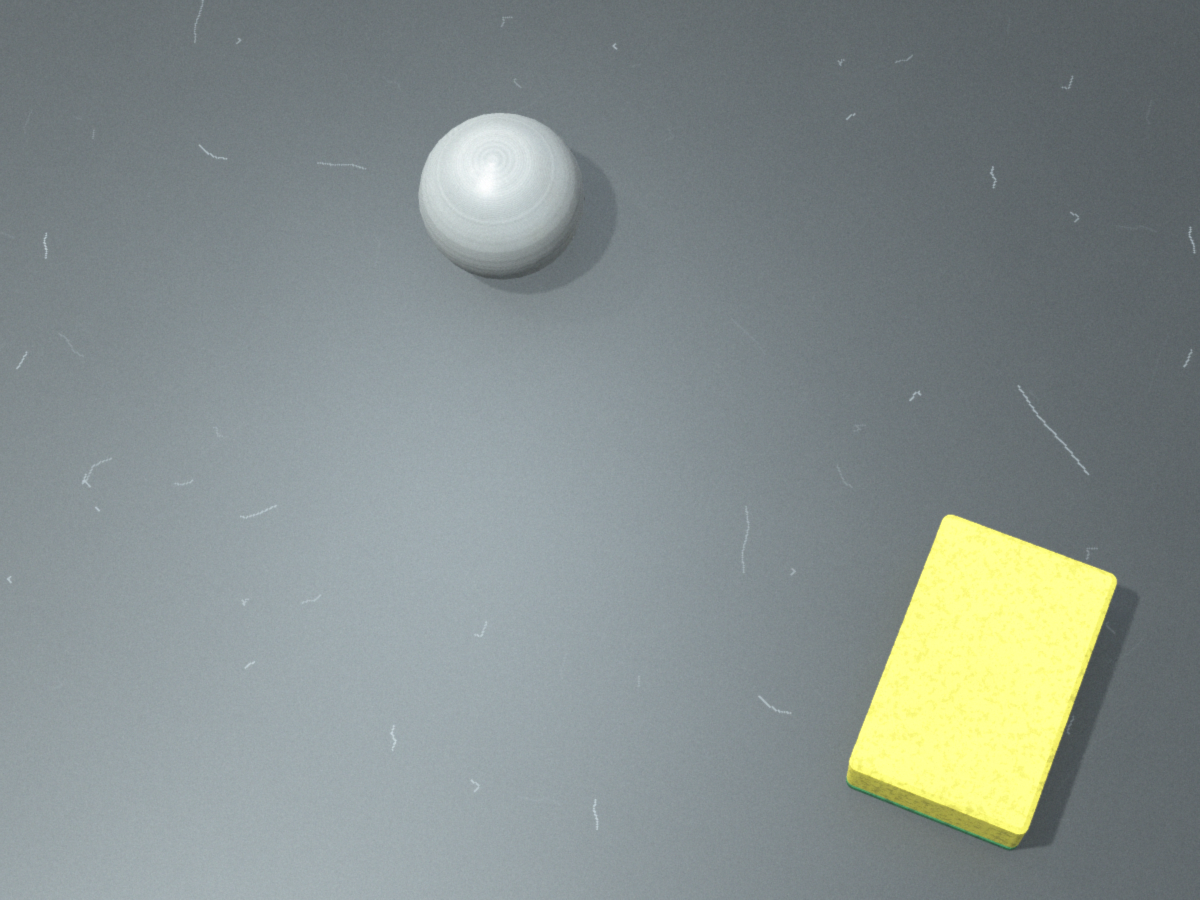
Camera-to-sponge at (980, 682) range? 0.852 m
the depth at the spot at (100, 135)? 0.993 m
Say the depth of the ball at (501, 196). 0.901 m
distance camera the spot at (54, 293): 0.970 m
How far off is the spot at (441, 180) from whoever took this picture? 0.910 m
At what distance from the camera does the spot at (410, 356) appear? 0.950 m
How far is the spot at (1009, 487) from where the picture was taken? 0.916 m
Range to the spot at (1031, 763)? 0.841 m
